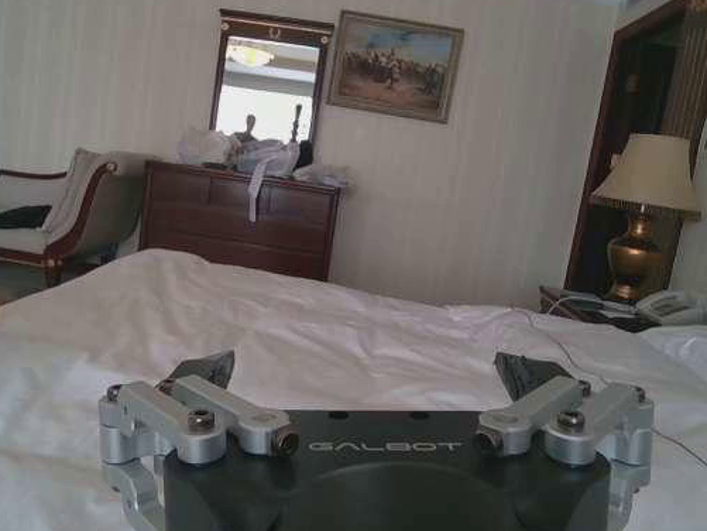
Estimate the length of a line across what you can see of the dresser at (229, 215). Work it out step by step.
Physical span: about 116.0 cm
Opposite edges: (143, 200), (333, 233)
Span in pixels = sqrt((333 - 143)^2 + (233 - 200)^2) = 193 px
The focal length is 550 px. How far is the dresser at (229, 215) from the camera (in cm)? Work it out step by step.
Depth = focal length * physical span / span in pixels = 550 * 116.0 / 193 = 330.6 cm
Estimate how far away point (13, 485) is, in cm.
54.7
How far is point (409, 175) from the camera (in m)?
3.725
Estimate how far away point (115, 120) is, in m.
3.773
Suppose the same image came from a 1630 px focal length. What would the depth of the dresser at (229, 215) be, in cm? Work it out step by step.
Depth = focal length * physical span / span in pixels = 1630 * 116.0 / 193 = 979.7 cm
